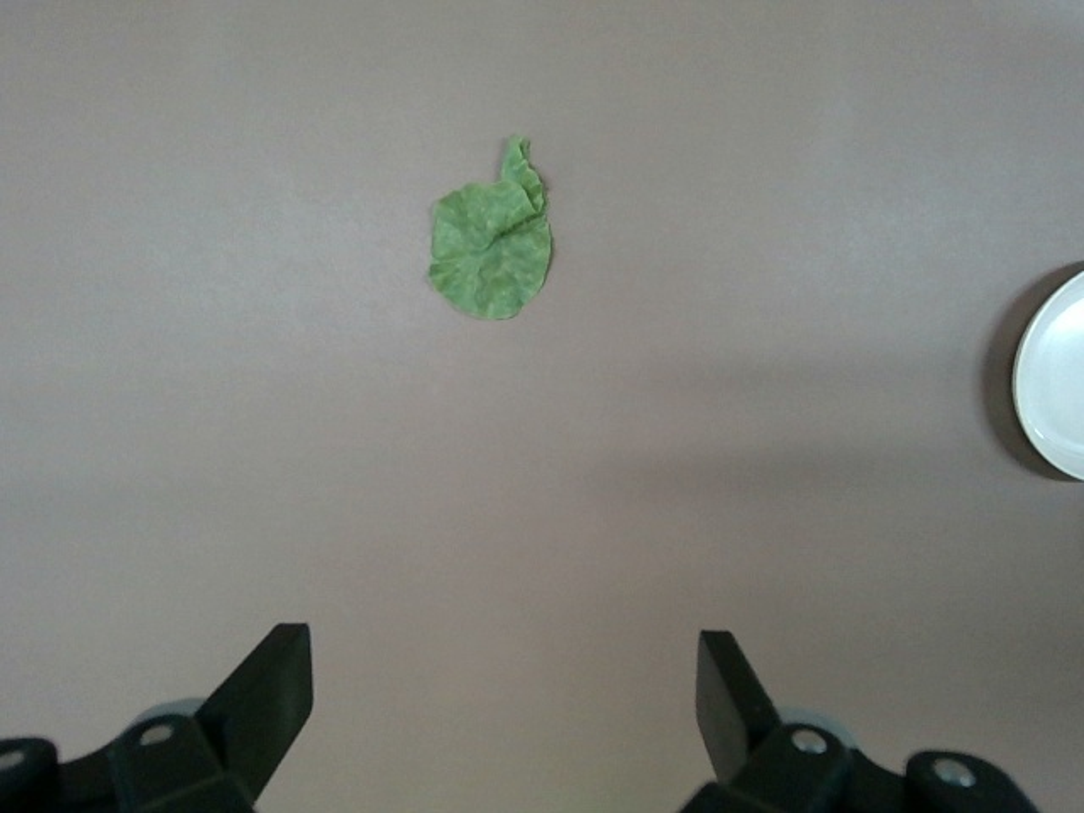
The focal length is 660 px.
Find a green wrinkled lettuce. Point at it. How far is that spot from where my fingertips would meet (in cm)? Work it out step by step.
Where the fingertips would meet: at (506, 662), depth: about 16.4 cm
Green wrinkled lettuce: at (492, 227), depth: about 54.9 cm
Forward = object depth - fingertip depth = 54.9 - 16.4 = 38.5 cm
Right of the fingertips: about -3.6 cm
Down from the fingertips: about -21.8 cm
Total distance = sqrt(forward^2 + right^2 + down^2) = sqrt(38.5^2 + (-3.6)^2 + (-21.8)^2) = 44.4 cm
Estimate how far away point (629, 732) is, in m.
0.63
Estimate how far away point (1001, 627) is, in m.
0.62
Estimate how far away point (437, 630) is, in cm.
61.8
